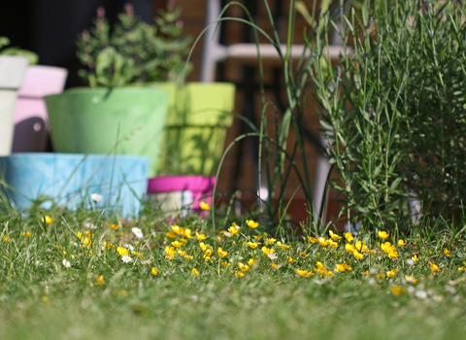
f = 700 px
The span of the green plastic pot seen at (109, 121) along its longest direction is 0.6 ft.
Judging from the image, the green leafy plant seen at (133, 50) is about 0.7 ft long.
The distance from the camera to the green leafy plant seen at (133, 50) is 4.1 ft.
